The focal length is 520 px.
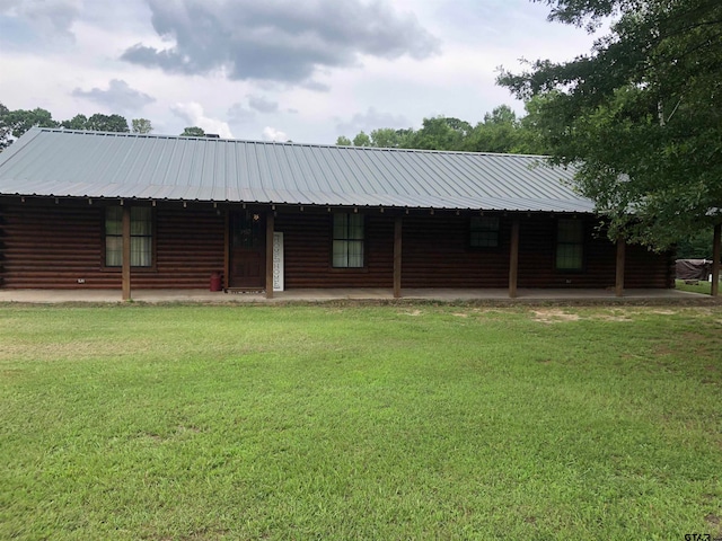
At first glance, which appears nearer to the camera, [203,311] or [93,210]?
[203,311]

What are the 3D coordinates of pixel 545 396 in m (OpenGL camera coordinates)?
(1.83, -1.25, -5.15)

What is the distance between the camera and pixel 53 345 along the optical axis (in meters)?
6.92

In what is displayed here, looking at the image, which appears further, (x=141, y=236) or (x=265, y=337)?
(x=141, y=236)

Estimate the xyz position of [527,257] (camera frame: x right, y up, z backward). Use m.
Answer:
(4.75, 0.37, -14.81)

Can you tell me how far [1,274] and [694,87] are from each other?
14.2 metres

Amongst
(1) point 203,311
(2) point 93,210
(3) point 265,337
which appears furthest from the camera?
(2) point 93,210

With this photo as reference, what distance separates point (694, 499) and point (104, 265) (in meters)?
12.9

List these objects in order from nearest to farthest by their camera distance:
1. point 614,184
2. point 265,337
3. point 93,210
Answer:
point 614,184 → point 265,337 → point 93,210

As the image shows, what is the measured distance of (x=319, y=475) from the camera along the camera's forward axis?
3.37 meters

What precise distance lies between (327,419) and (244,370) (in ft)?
6.02

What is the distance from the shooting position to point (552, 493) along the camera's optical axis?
322 cm

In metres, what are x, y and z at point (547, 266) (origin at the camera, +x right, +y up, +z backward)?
(5.36, 0.11, -14.90)

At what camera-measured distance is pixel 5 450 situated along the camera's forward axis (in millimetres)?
3635

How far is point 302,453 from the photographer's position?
370cm

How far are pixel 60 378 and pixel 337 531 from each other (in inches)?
156

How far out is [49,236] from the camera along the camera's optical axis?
12516 mm

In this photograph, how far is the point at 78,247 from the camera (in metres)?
12.6

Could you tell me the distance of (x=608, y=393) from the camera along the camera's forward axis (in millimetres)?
5316

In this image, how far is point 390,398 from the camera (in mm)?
4953

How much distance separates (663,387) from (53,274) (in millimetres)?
12846

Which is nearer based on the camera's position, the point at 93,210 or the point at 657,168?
the point at 657,168

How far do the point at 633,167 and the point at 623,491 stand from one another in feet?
12.4
